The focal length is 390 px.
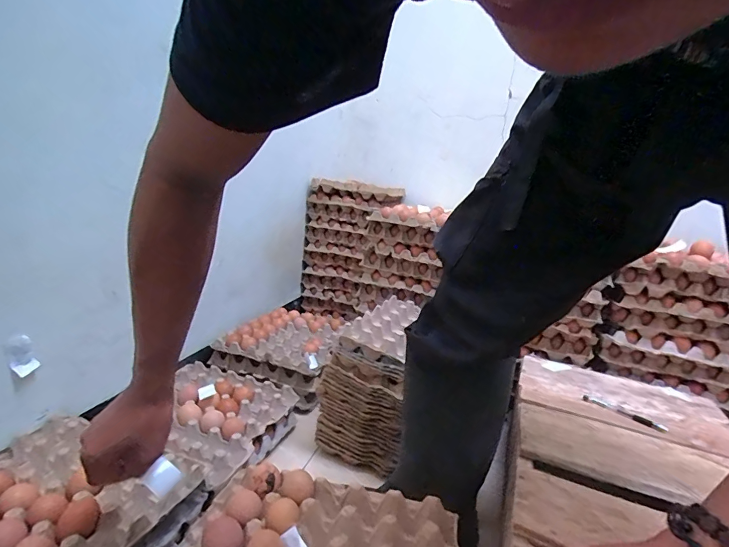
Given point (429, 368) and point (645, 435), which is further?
point (645, 435)

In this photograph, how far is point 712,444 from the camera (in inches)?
26.06

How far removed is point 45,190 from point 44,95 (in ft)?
0.519

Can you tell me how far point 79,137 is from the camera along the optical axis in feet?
1.650

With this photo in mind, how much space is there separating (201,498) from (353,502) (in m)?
0.266

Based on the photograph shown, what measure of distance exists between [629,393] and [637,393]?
0.028 metres

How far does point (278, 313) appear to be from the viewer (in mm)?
1203

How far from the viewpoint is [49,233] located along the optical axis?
55.7 cm

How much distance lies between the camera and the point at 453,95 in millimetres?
1500

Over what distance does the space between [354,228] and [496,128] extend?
65.4 centimetres

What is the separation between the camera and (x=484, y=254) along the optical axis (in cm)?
47.9

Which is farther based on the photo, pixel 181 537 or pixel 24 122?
pixel 181 537

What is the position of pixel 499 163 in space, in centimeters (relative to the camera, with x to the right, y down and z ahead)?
(17.2, -14.0, 49.3)

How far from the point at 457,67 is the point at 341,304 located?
99.8 cm

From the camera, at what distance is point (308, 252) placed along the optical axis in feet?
4.872

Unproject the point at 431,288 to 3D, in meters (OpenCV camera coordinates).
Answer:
(0.179, 0.040, 1.046)

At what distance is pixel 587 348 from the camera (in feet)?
3.038

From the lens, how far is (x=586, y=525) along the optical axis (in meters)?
0.466

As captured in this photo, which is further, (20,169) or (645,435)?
(645,435)

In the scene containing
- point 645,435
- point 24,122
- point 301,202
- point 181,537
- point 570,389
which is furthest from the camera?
point 301,202

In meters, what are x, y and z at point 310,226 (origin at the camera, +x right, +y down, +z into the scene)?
(-0.203, -0.176, 1.474)

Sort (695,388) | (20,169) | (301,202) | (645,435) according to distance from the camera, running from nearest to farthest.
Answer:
(20,169), (645,435), (695,388), (301,202)

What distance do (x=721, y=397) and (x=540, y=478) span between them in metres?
0.647
